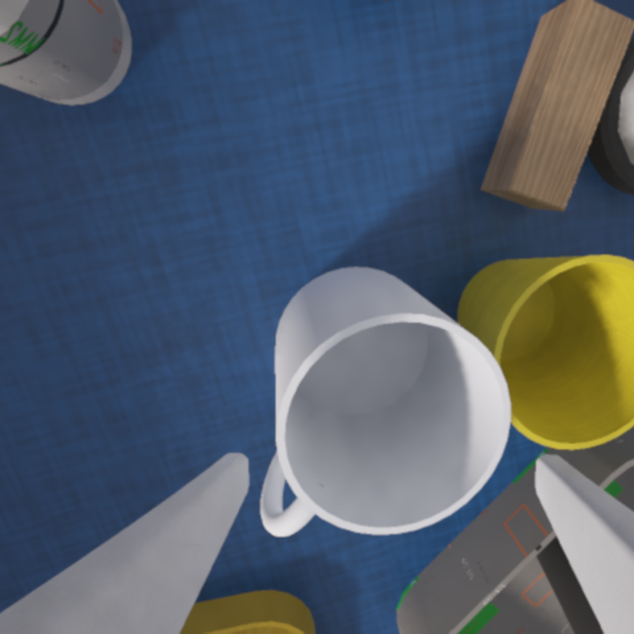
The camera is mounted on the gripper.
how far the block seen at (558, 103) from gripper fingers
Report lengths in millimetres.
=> About 193 millimeters.
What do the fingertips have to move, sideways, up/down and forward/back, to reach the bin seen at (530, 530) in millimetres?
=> Right by 82 millimeters; down by 96 millimeters; forward by 134 millimeters.
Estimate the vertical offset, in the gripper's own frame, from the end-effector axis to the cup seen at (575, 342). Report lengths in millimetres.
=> Up by 16 millimeters.
